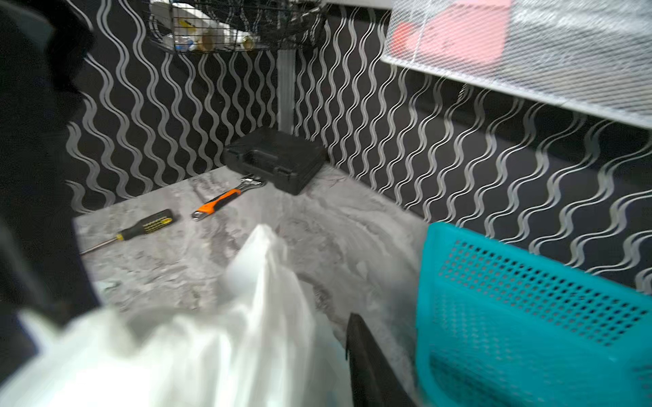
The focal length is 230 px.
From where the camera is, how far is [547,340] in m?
0.38

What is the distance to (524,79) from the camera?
0.968 ft

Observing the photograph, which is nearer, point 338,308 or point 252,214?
point 338,308

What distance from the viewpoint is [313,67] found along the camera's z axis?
684 mm

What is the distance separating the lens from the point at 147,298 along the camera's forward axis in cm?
35.7

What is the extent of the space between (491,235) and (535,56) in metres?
0.36

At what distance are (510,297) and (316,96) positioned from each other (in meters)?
0.65

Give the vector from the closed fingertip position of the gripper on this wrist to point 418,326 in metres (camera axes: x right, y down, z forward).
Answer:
(0.115, 0.085, 0.165)

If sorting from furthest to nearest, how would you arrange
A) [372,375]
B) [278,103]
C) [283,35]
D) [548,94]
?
[278,103] → [283,35] → [548,94] → [372,375]

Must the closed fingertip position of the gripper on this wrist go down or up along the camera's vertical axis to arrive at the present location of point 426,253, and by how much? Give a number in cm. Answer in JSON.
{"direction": "down", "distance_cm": 2.5}

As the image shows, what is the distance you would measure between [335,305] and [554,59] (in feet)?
1.40

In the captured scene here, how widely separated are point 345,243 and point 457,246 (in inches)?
8.03

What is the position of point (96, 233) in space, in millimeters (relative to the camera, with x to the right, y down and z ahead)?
(-431, 61, 445)

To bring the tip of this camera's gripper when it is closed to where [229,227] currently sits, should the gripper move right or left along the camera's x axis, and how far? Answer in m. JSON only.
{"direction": "left", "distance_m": 0.188}

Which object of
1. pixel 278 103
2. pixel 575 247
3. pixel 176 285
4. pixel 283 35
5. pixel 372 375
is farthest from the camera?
pixel 278 103

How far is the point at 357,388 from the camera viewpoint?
7.8 cm

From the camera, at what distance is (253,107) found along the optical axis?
73.2cm

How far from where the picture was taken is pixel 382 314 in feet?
1.24

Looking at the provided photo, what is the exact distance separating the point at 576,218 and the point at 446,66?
37.3 centimetres

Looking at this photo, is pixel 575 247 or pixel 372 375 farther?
pixel 575 247

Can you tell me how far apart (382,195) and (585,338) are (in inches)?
16.78

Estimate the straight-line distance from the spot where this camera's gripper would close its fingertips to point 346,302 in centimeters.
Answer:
31.4

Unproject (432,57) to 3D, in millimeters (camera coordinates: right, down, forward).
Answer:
(177, -202, 347)

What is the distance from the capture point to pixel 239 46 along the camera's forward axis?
49.4 centimetres

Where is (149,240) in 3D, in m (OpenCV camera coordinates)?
(-0.322, 0.073, 0.440)

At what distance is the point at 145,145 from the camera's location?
0.55 meters

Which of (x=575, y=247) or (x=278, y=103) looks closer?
(x=575, y=247)
